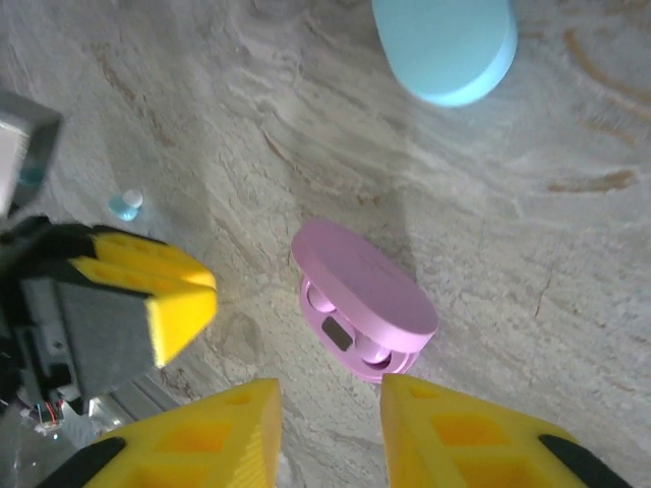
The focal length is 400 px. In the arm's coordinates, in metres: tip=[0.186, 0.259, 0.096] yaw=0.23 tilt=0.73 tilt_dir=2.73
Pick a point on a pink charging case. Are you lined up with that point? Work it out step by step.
Pink charging case: pixel (369, 314)
Spot straight below the gripper: (400, 353)
Offset right in the image ≈ -0.006 m
Offset up in the image ≈ 0.013 m
Image right, in the arm's axes = (cos(yaw), sin(yaw)) = (cos(0.23), sin(0.23)) = (0.974, 0.228)
Image up, in the arm's axes = (-sin(yaw), cos(yaw)) = (-0.228, 0.974)
Move = offset right * image right + offset up * image up = -0.006 * (0.974, 0.228) + 0.013 * (-0.228, 0.974) = (-0.009, 0.011) m
Target = tip + move = (0.186, 0.259) + (-0.009, 0.011) = (0.177, 0.270) m
Distance to move = sqrt((-0.009)^2 + 0.011^2) = 0.014 m
Lined up (within 0.02 m)? 0.014 < 0.02, so yes
